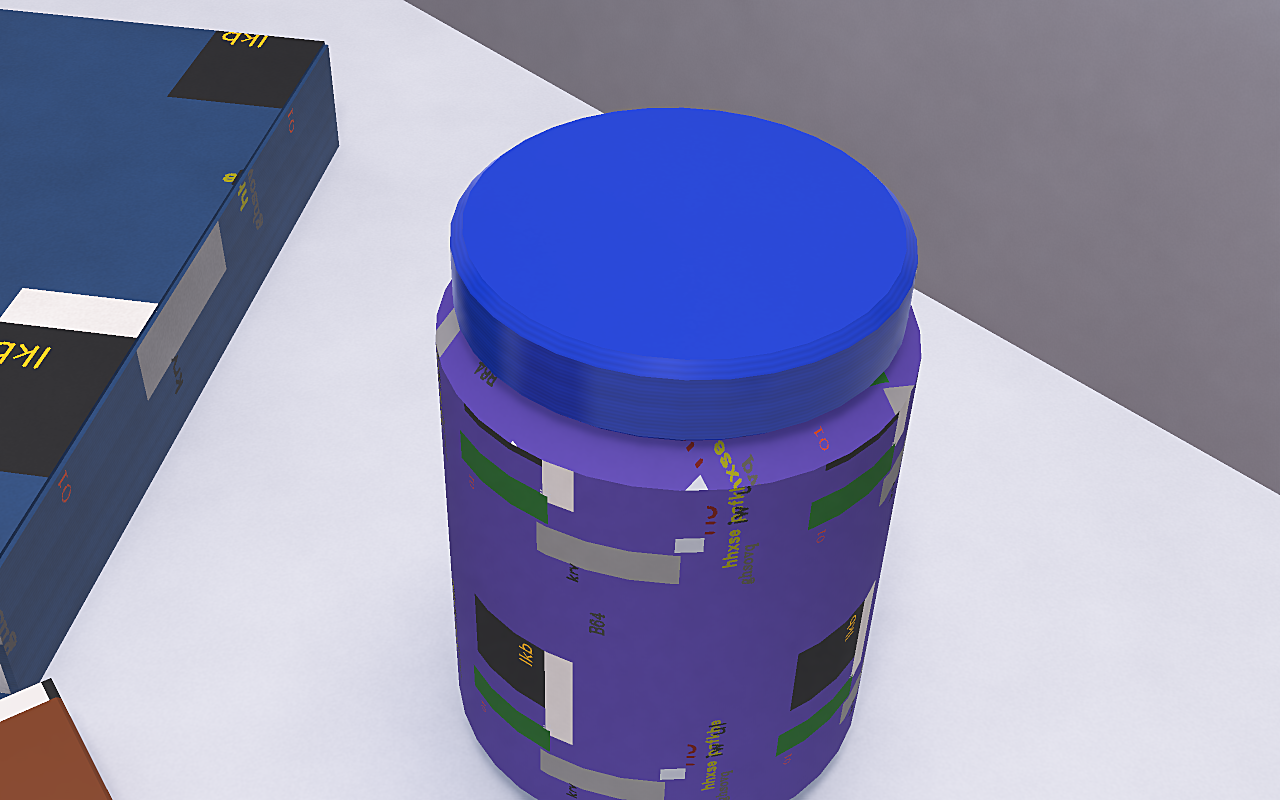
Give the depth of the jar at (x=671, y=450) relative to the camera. The camera is 8.9 inches from the jar at (x=671, y=450).
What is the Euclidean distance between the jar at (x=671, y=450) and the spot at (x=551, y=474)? Estimated: 0.7 inches.
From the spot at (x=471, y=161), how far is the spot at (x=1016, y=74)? About 8.9 inches apart.
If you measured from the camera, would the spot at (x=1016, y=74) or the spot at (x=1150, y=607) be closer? That's the spot at (x=1150, y=607).
